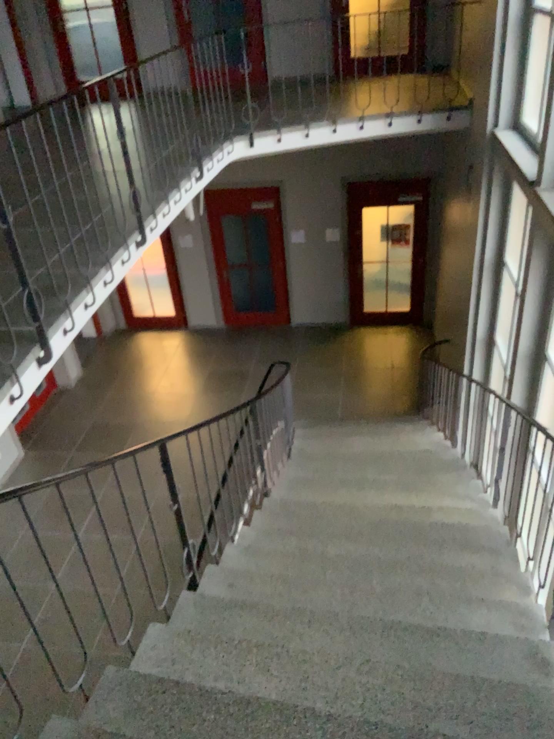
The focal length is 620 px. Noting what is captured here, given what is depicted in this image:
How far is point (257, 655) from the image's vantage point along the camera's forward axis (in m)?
2.36

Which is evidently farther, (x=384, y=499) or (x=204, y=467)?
(x=384, y=499)

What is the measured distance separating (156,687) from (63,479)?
0.81 m

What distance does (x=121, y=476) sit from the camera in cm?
229

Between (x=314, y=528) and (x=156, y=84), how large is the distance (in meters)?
3.09

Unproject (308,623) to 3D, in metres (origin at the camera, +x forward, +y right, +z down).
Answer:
(2.64, 0.14, 1.12)

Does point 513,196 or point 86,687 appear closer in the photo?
point 86,687

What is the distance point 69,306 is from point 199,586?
4.97 ft

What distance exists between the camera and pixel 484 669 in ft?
7.61

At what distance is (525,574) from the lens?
10.5ft

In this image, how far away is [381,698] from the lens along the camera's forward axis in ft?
7.05

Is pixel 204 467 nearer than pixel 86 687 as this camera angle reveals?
No

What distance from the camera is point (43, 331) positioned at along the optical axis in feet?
9.64

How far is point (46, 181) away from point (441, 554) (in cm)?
283

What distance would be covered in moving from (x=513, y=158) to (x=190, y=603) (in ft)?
12.7

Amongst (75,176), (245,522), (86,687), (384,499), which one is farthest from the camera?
(384,499)

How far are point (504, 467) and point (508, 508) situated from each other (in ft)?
0.81

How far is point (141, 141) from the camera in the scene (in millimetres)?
4039

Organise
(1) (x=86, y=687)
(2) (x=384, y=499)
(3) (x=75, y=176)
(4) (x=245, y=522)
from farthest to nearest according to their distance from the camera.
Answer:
(2) (x=384, y=499) > (4) (x=245, y=522) > (3) (x=75, y=176) > (1) (x=86, y=687)

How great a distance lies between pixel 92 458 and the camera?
7.00 feet

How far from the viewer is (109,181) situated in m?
3.62

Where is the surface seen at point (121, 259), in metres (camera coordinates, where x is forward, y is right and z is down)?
(3.94, -0.98, -0.65)

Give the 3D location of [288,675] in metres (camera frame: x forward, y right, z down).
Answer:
(2.26, 0.05, 1.15)
